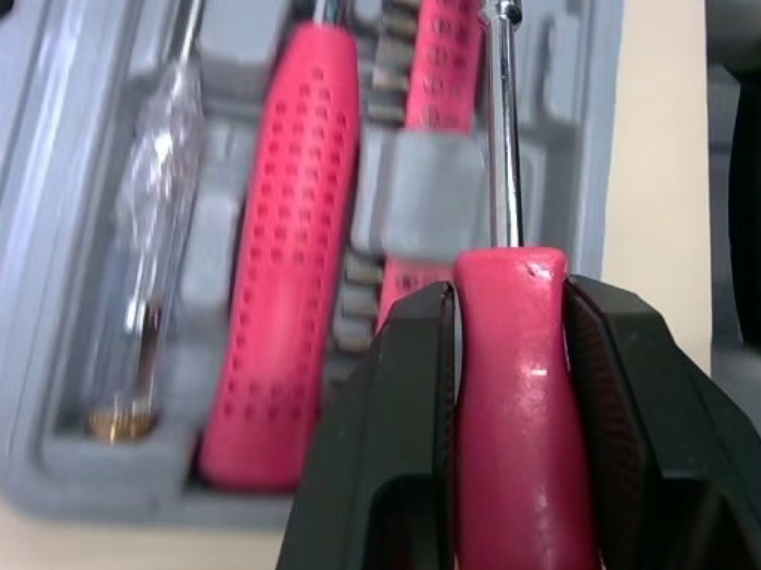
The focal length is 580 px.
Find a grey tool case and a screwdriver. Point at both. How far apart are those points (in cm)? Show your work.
Grey tool case: at (81, 49), depth: about 11.9 cm
Screwdriver: at (255, 439), depth: about 11.8 cm
Difference in the image plane: about 8.8 cm
Depth difference = 11.9 - 11.8 = 0.1 cm
Distance = sqrt(difference in the image plane^2 + depth difference^2) = sqrt(8.8^2 + 0.1^2) = 8.8 cm
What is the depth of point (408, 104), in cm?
13.7
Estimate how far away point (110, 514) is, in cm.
11.0
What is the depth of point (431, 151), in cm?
13.6
